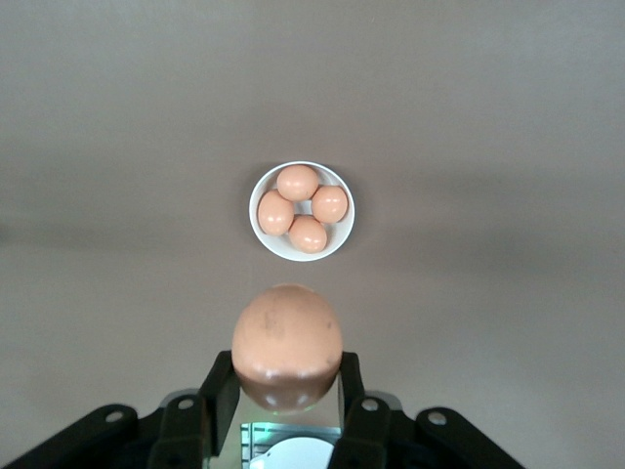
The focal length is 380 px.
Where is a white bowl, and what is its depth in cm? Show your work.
Position in the image: (278, 244)
Edges: (249, 211), (354, 211)
Size in pixels = 354 - 249 = 105 px
Physical size: about 12.0 cm
Distance from the camera = focal length * physical size / size in pixels = 380 * 12.0 / 105 = 43.4 cm
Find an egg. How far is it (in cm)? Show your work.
Position in the image: (298, 181)
Edges: (276, 183), (317, 183)
Size in pixels = 317 - 276 = 41 px
Physical size: about 4.5 cm
Distance from the camera = focal length * physical size / size in pixels = 380 * 4.5 / 41 = 41.7 cm
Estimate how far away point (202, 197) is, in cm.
47.3
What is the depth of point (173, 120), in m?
0.44
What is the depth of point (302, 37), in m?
0.40
